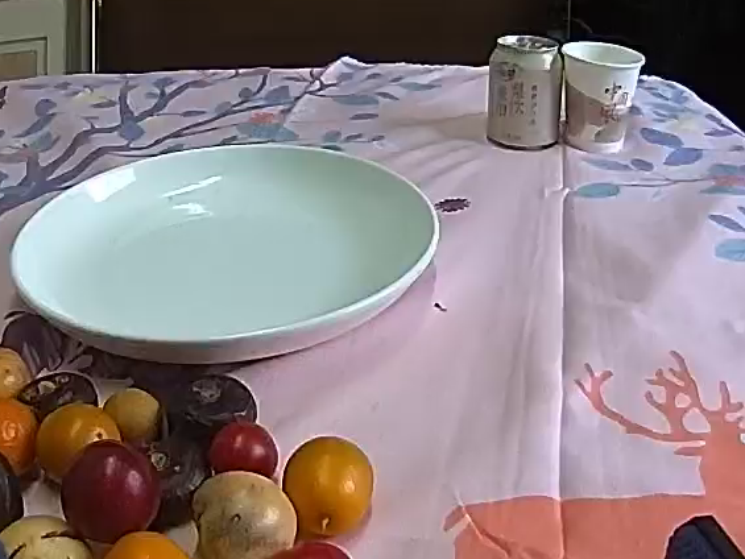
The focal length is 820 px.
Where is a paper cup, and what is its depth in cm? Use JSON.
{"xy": [596, 69], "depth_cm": 63.3}
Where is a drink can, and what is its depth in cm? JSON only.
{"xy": [522, 63], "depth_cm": 65.2}
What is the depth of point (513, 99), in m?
0.669
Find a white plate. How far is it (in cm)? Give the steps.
Location: (222, 253)
Endpoints: (14, 276), (437, 232)
Size in pixels = √((437 − 14)² + (276 − 232)²) = 425 px
True size ≈ 25.1 cm
Distance = focal length × true size / size in pixels = 820 × 25.1 / 425 = 48.4 cm
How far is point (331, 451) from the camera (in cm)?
31.6
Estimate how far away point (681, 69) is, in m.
1.296
